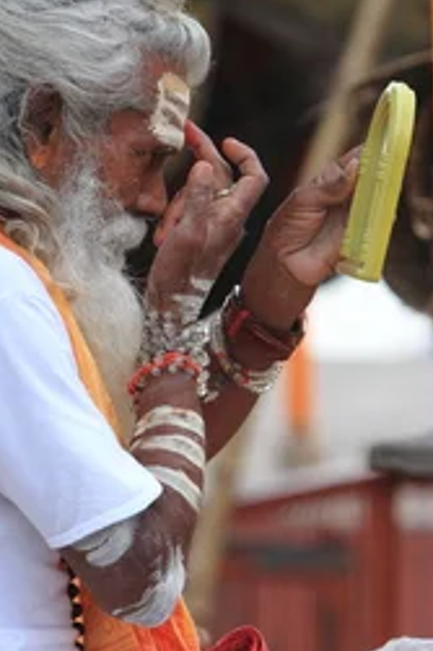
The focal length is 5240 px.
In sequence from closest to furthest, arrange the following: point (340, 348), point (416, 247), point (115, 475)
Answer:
point (115, 475) → point (416, 247) → point (340, 348)

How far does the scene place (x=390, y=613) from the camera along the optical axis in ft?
47.9

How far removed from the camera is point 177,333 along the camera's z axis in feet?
21.3

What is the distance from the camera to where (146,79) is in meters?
6.57

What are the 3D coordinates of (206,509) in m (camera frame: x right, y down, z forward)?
(-0.03, 0.53, 15.18)

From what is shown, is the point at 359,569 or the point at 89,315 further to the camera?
the point at 359,569

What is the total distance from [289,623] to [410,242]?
3137 millimetres

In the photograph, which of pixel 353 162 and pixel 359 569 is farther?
pixel 359 569

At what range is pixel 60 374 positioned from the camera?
606 centimetres

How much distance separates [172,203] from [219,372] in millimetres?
771

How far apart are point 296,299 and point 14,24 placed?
833 mm

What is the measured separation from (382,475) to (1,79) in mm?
7809

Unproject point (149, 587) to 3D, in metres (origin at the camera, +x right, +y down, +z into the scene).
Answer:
(-0.08, 0.31, 6.10)

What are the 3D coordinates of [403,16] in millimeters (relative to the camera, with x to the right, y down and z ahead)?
(677, -1119, 19014)

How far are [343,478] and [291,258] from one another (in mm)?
8339

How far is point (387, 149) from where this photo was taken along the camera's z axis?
6.80 meters

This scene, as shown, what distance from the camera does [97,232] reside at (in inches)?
259

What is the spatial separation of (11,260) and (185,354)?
350 millimetres

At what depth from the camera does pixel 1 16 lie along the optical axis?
6.53 metres

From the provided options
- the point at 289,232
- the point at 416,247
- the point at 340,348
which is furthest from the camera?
the point at 340,348

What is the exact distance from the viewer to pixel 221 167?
6772 millimetres

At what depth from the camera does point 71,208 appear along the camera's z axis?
6.56 m

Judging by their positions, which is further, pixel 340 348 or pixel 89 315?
pixel 340 348
